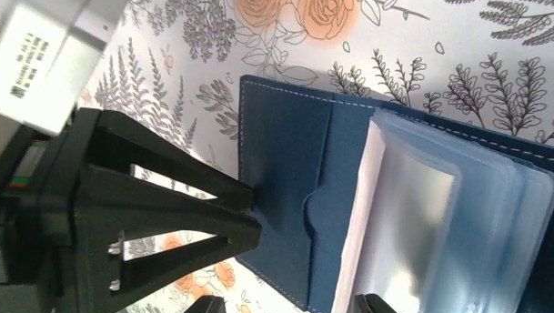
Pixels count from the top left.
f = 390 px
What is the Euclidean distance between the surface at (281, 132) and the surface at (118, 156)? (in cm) approx 7.4 cm
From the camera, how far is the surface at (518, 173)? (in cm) Approximately 9.9 cm.
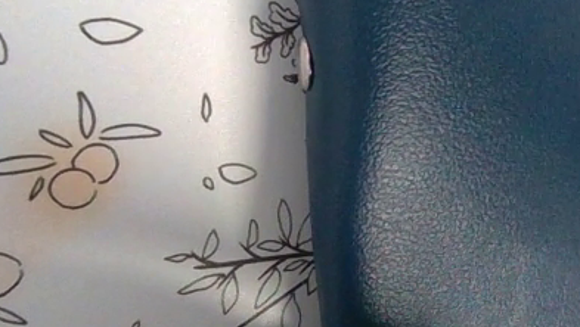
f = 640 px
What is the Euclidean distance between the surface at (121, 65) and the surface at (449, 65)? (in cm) approx 4.0 cm
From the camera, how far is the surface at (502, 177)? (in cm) Approximately 8.9 cm.
